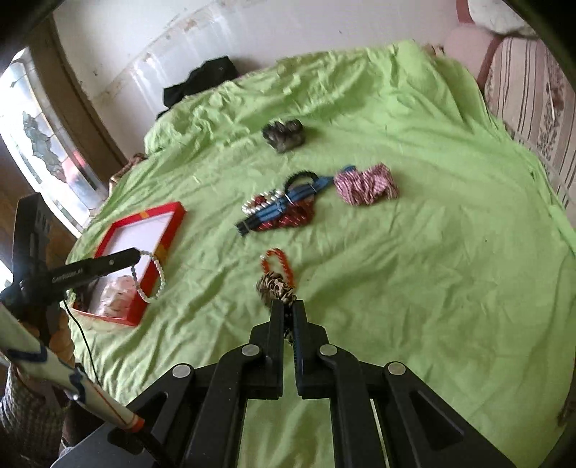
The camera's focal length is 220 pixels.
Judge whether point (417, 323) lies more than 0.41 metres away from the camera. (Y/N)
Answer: N
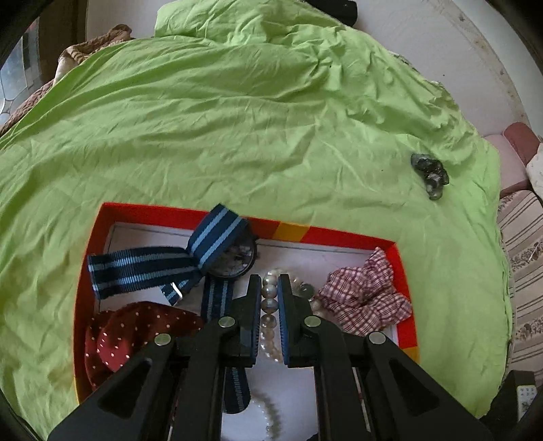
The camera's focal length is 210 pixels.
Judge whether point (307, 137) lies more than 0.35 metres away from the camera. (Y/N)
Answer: N
